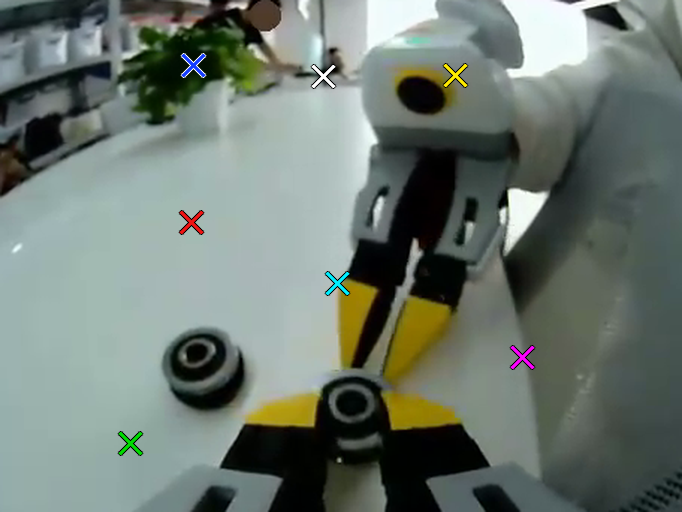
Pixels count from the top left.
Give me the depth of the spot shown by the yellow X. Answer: Its depth is about 4.5 in.
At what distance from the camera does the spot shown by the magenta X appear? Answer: The depth is 6.1 in.
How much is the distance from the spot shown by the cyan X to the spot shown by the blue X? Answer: Just about 25.0 in.
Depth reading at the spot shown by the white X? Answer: Roughly 72.5 in from the viewpoint.
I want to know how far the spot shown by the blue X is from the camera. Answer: Maybe 21.7 in.
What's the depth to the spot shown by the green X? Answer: About 4.4 in.
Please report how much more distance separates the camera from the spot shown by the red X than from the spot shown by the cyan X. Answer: Roughly 3.2 in farther from the camera.
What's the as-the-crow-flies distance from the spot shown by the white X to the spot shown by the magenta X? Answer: I get 82.5 in.
